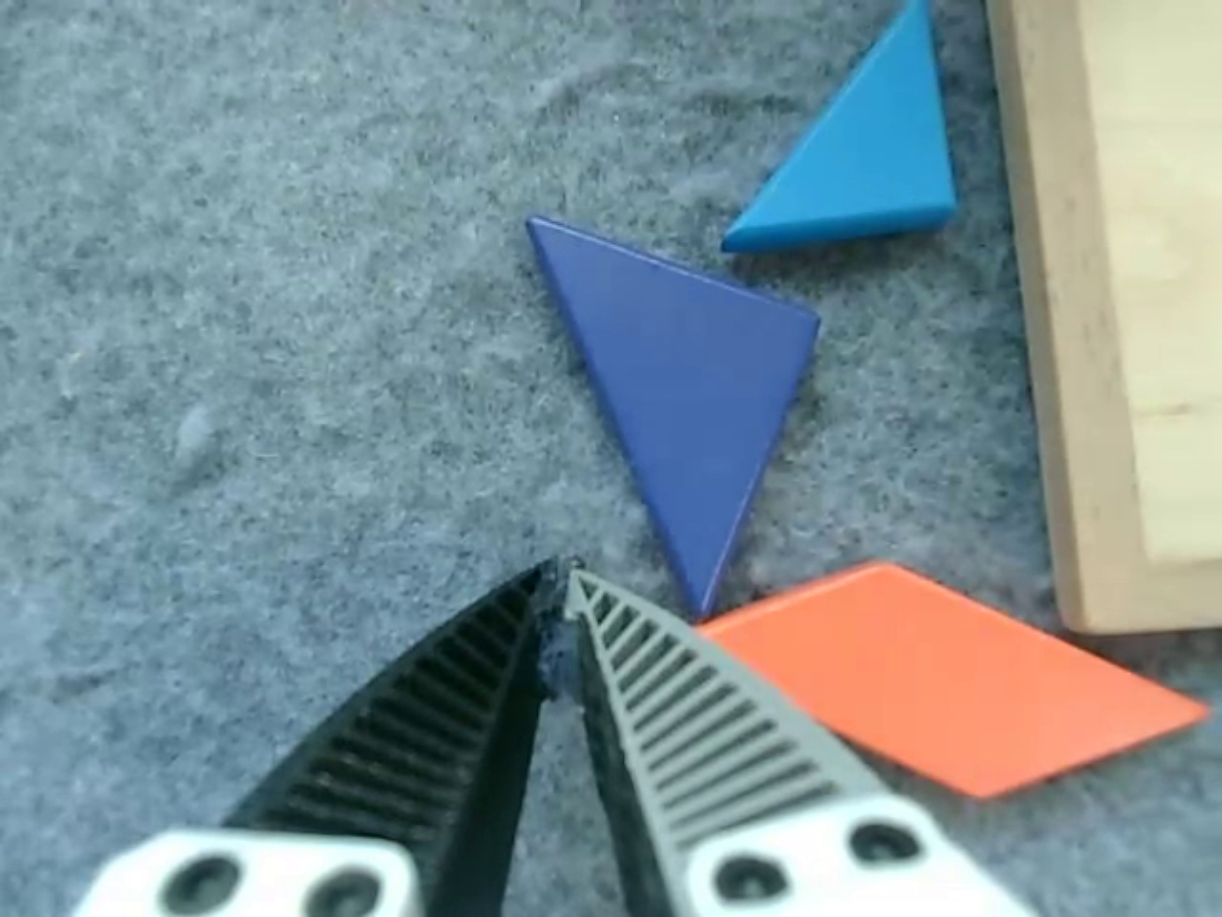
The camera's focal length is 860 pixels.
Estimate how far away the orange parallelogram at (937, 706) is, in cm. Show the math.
Actual size ≈ 2.4 cm
Edge pixels: (910, 767), (983, 607)
Apparent size = √((983 − 910)² + (767 − 607)²) = 176 px
Distance = focal length × actual size ÷ apparent size = 860 × 2.4 ÷ 176 = 11.7 cm
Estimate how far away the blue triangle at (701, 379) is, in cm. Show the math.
Actual size ≈ 3.3 cm
Edge pixels: (610, 420), (816, 330)
Apparent size = √((816 − 610)² + (420 − 330)²) = 225 px
Distance = focal length × actual size ÷ apparent size = 860 × 3.3 ÷ 225 = 12.6 cm
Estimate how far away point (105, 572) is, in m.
0.141
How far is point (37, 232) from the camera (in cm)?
14.7
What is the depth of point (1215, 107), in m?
0.129
